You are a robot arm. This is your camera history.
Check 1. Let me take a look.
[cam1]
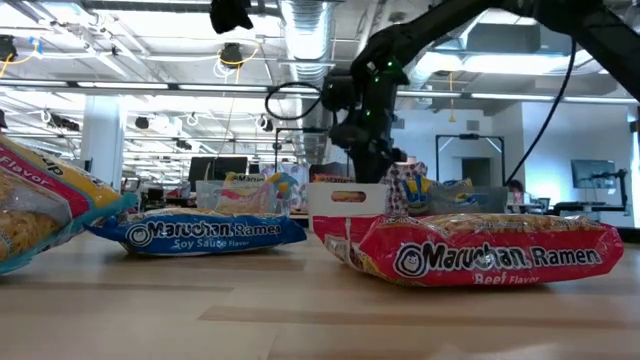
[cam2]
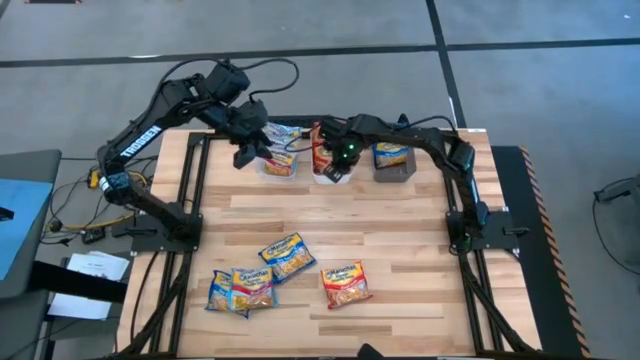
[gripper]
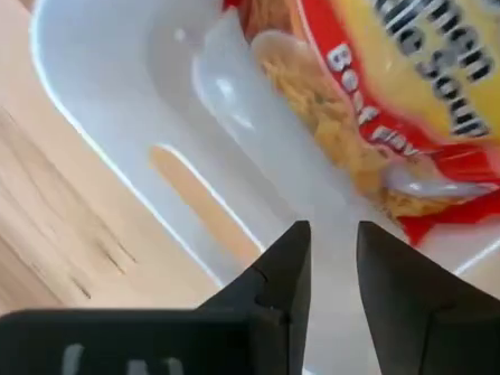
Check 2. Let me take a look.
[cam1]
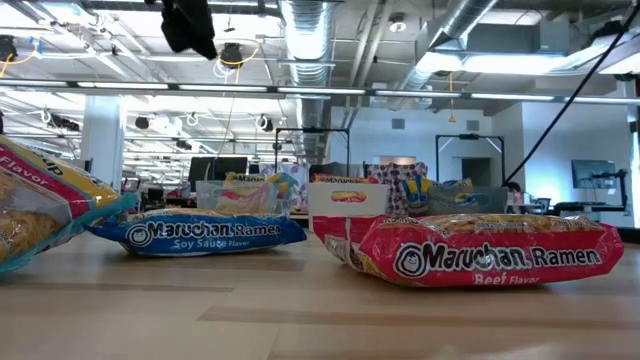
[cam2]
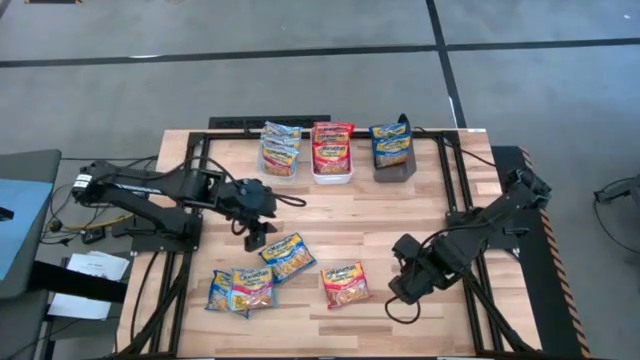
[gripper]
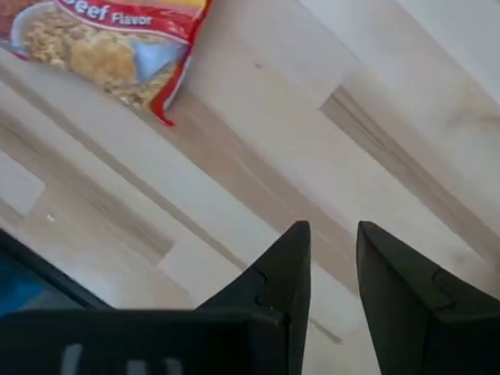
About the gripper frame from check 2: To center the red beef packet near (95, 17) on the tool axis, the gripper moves 13.2 centimeters to the left and 6.8 centimeters up.
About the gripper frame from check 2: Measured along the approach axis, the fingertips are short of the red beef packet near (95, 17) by 13.5 centimeters.
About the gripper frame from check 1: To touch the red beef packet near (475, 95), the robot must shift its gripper 3.2 centimeters to the right, 4.3 centimeters up and 0.7 centimeters back.
